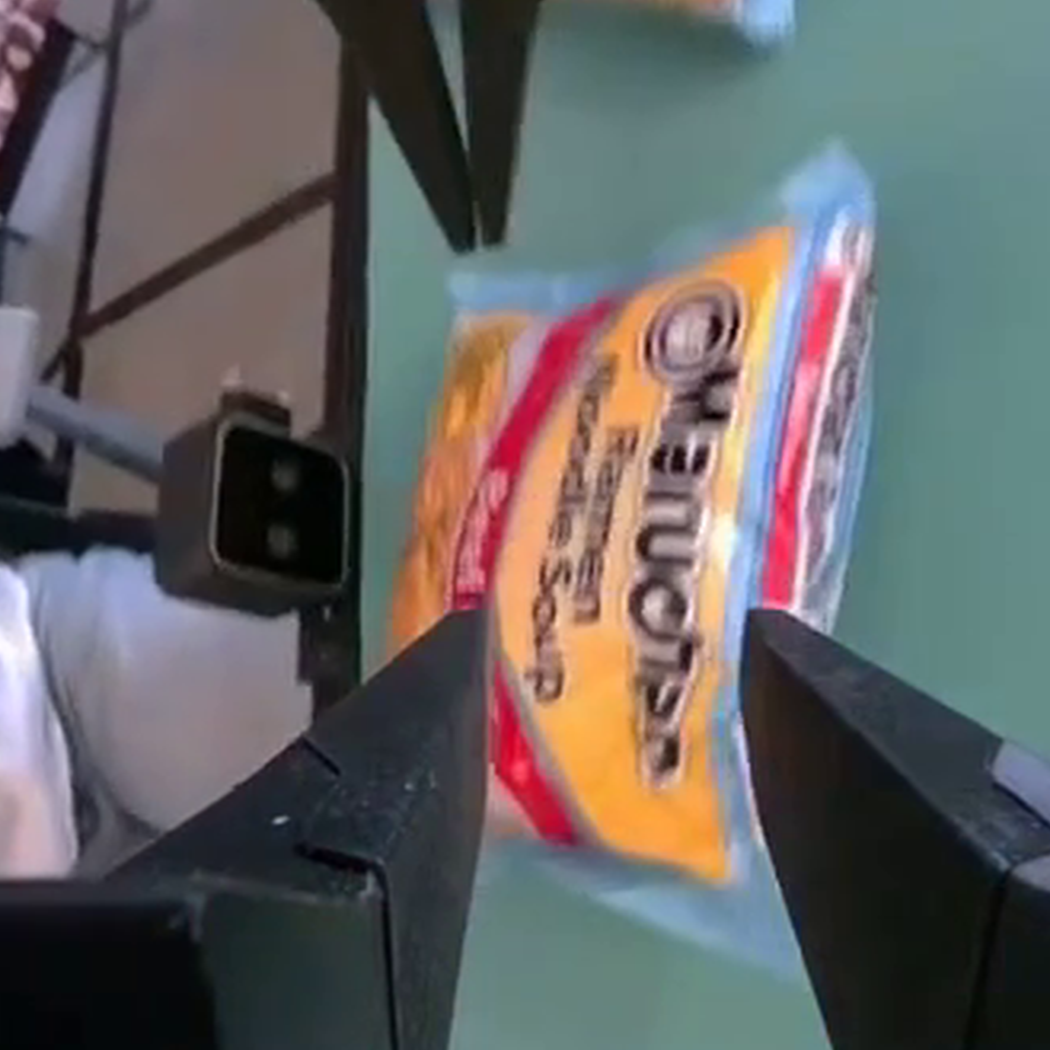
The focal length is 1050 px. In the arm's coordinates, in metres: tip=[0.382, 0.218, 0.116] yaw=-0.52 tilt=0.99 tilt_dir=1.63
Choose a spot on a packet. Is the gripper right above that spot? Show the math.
Packet: pixel (659, 528)
Going straight down, the gripper lands at: (990, 788)
Offset right in the image ≈ -0.033 m
Offset up in the image ≈ 0.041 m
Image right, in the arm's axes = (cos(yaw), sin(yaw)) = (cos(-0.52), sin(-0.52)) = (0.868, -0.497)
Image up, in the arm's axes = (-sin(yaw), cos(yaw)) = (0.497, 0.868)
Move = offset right × image right + offset up × image up = -0.033 × (0.868, -0.497) + 0.041 × (0.497, 0.868) = (-0.008, 0.052) m
New position = tip + move = (0.382, 0.218) + (-0.008, 0.052) = (0.374, 0.270) m
Distance to move = √((-0.008)² + 0.052²) = 0.053 m
Lined up (within 0.02 m)? 0.053 ≥ 0.02, so no
